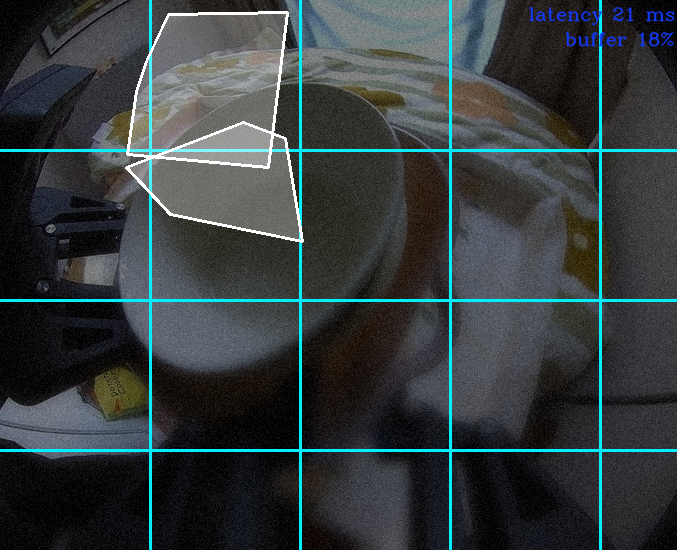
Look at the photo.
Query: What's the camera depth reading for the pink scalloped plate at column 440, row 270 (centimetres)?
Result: 8.4 cm
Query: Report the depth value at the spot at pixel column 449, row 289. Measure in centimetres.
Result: 8.2 cm
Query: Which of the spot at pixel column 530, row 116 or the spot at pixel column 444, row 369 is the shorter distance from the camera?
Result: the spot at pixel column 444, row 369
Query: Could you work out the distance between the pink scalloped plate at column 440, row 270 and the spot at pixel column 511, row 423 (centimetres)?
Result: 13.5 cm
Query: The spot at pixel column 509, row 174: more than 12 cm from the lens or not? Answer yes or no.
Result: yes
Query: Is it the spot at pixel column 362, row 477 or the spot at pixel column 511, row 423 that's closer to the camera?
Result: the spot at pixel column 511, row 423
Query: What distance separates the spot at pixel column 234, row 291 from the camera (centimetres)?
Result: 11.5 cm
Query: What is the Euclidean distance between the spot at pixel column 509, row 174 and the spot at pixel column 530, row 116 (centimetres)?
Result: 67.8 cm
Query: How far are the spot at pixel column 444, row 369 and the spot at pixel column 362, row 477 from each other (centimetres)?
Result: 10.5 cm
